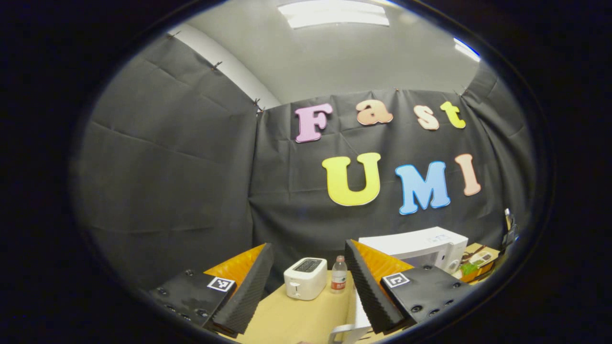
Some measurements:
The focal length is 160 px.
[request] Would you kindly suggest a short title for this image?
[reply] Gripper Facing a Tabletop Workspace
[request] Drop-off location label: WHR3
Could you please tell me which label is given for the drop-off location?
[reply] WHR3
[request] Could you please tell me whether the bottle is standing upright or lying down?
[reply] The bottle is standing upright.
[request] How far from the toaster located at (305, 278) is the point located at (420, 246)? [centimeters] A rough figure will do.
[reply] I'd say 45 cm.
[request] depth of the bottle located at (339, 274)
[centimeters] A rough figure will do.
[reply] I'd estimate 49 cm.
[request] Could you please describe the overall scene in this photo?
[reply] A two-fingered gripper with black and orange jaws reaches towards a light-coloured table holding a white toaster, a bottle and a large white object. Behind the table, black fabric covers the walls and is decorated with big colourful letters. Ceiling lights are visible above.
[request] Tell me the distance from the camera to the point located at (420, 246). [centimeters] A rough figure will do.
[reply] I'd say 37 cm.
